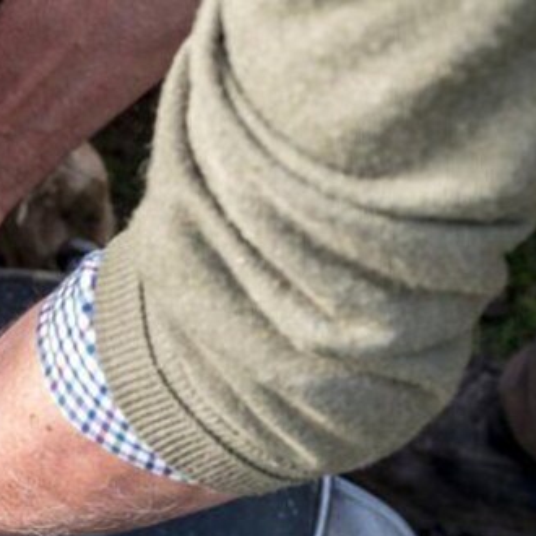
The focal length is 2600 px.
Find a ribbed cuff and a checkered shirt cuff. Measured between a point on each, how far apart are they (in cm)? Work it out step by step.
Ribbed cuff: at (156, 392), depth ≈ 106.6 cm
Checkered shirt cuff: at (86, 371), depth ≈ 110.8 cm
Offset in the image plane ≈ 2.8 cm
Depth offset = 110.8 − 106.6 = 4.2 cm
Total distance = √(offset in the image plane² + depth offset²) = √(2.8² + 4.2²) = 5.0 cm
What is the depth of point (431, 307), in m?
1.00
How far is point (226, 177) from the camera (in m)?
1.00
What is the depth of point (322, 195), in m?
0.98
